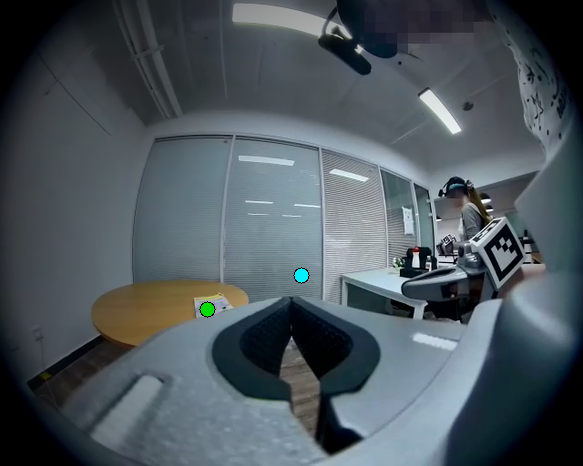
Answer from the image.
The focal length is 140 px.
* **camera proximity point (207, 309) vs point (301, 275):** Point (207, 309)
